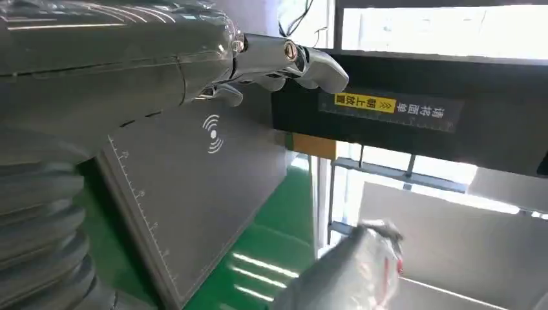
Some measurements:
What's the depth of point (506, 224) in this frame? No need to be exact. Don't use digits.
two hundred twenty-nine centimetres

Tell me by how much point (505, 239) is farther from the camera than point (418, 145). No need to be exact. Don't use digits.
one hundred ninety centimetres

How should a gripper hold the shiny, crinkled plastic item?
Gently, without tearing the plastic

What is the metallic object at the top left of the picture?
It is a robotic hand with jointed fingers.

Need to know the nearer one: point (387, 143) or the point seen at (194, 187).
the point seen at (194, 187)

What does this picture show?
A metallic robotic hand reaches over a grey panel with ruler markings in a bright indoor space with a green floor, with a shiny plastic-wrapped item nearby.

